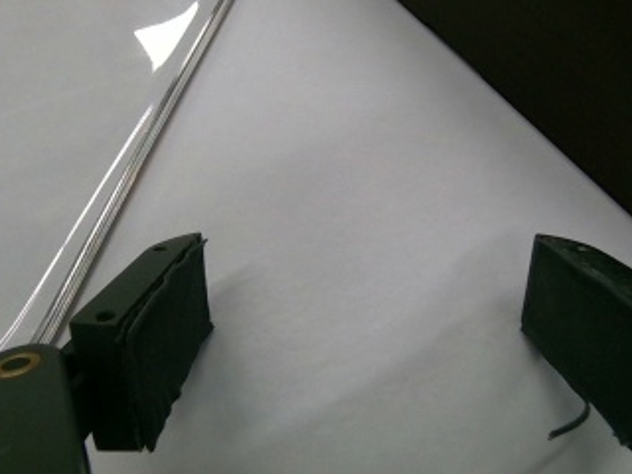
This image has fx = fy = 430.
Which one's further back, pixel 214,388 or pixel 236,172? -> pixel 236,172
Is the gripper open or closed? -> The gripper is open.
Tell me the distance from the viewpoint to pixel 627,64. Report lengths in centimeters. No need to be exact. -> 10 cm
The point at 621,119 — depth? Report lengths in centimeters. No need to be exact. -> 10 cm
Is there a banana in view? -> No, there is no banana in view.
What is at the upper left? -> A clear, shiny plastic edge
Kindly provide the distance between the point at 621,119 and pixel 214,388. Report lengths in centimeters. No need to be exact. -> 12 cm
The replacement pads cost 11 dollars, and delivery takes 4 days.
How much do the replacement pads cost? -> 11 dollars
